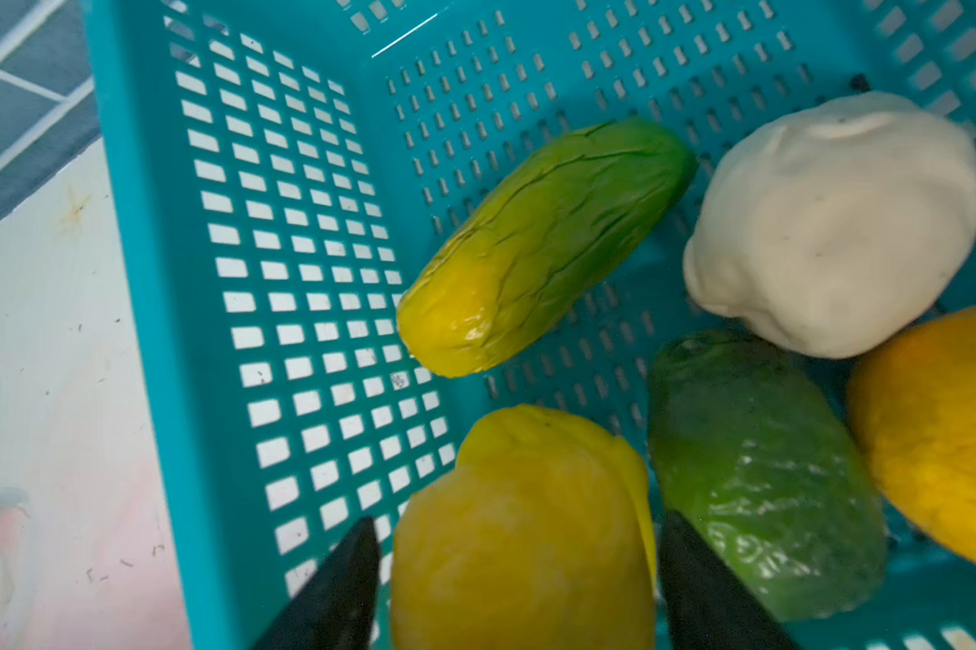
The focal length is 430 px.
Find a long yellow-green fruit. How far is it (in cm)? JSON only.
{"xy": [545, 246], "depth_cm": 14.2}
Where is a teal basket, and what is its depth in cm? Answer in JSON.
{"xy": [286, 221], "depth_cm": 15.4}
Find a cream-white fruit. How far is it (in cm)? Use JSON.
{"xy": [839, 221], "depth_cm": 10.7}
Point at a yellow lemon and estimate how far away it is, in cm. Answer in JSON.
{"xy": [520, 567], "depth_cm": 7.7}
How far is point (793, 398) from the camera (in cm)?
12.1
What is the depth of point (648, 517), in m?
0.110
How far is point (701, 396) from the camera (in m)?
0.129
